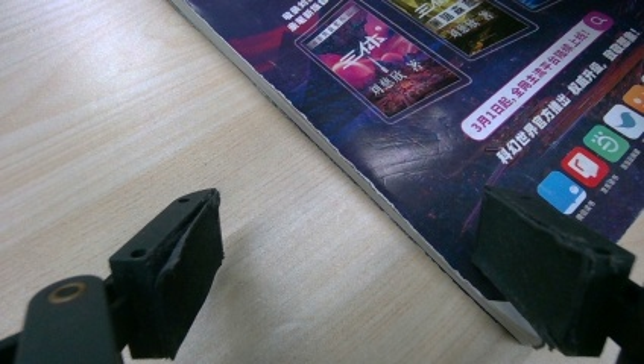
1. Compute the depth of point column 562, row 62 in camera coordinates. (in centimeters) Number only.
13.8
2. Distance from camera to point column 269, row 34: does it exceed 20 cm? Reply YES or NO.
NO.
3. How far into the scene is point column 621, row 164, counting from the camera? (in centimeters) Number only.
11.7
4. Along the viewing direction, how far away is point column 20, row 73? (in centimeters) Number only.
14.3
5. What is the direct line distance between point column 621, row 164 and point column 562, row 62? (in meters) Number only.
0.050
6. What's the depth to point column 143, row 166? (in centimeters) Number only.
12.3
